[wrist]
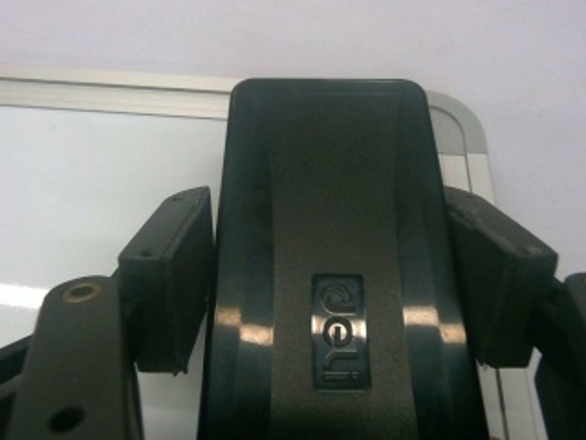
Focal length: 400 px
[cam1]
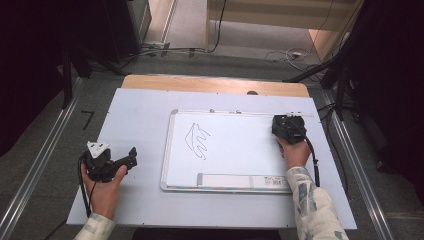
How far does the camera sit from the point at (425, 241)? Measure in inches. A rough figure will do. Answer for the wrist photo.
About 3 inches.
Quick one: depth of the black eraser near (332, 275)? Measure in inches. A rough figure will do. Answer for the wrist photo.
About 3 inches.
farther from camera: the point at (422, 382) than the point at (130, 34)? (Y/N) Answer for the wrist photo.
N.
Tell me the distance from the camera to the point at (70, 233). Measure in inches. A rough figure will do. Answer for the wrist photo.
About 5 inches.
